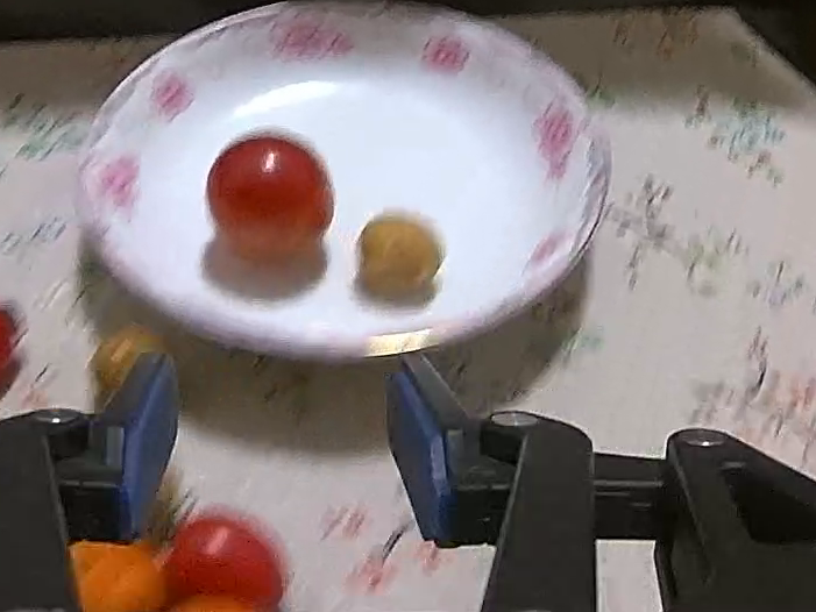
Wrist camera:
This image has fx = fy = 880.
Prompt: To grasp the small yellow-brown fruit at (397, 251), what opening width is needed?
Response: 0.027 metres

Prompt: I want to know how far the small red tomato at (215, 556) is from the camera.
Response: 0.200 metres

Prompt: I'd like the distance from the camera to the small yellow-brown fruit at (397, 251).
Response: 0.273 metres

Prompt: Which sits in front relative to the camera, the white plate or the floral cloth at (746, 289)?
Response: the floral cloth

